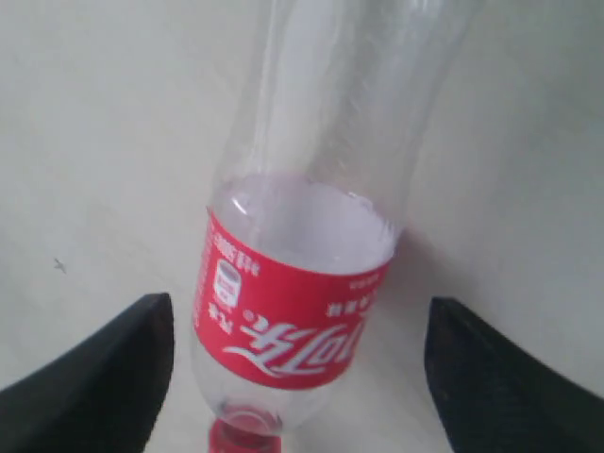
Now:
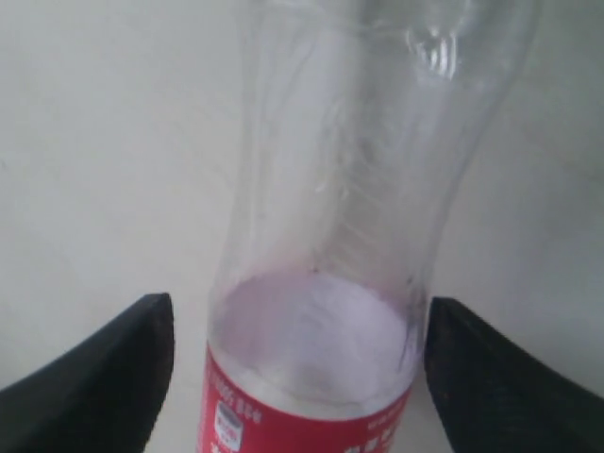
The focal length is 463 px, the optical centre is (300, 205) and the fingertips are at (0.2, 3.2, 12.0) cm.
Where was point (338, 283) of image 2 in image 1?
[332, 191]
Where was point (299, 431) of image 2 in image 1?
[291, 282]
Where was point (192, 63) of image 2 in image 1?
out of view
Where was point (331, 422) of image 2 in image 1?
[319, 275]
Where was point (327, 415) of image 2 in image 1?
[316, 268]
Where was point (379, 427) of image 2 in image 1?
[359, 291]
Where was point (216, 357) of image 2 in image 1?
[220, 218]
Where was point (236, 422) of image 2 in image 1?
[235, 276]
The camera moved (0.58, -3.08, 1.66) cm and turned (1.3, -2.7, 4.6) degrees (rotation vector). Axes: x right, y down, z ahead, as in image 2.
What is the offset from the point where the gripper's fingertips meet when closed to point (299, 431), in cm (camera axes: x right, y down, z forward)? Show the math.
Match in image 1: (291, 282)
Lens distortion: small
Corrected for the turn = (291, 282) rotated by (-1.3, 2.7, -4.6) degrees = (319, 292)
Disparity in y = 292 - 431 = -139 px
Pixels from centre = 292 - 205 = 87 px
Depth = (focal length · move down - pixels from centre · move ahead) / disparity = (463 · (-3.08) - 87 · 1.66) / (-139) = (-1426.04 - 144.42) / (-139) = -1570.46 / (-139) = 11.3 cm
Right of the camera = (x - centre x) · depth / focal length = (299 - 300) · 11.3 / 463 = 0.0 cm
Down from the camera = (y - centre y) · depth / focal length = (431 - 205) · 11.3 / 463 = 5.5 cm
Offset = (right, down, depth) - fingertips = (0.0, 5.5, 11.3) - (0.2, 3.2, 12.0) = (-0.2, 2.3, -0.7) cm
Between the fingers? no
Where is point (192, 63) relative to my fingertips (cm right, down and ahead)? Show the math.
Match in image 1: out of view, so can't triangulate
Estimated depth ≈ 15.8 cm
Right of the camera = (x - centre x) · depth / focal length = (192 - 300) · 15.8 / 463 = -3.7 cm
Down from the camera = (y - centre y) · depth / focal length = (63 - 205) · 15.8 / 463 = -4.8 cm
Offset = (right, down, depth) - fingertips = (-3.7, -4.8, 15.8) - (0.2, 3.2, 12.0) = (-3.9, -8.0, 3.8) cm
Between the fingers? no
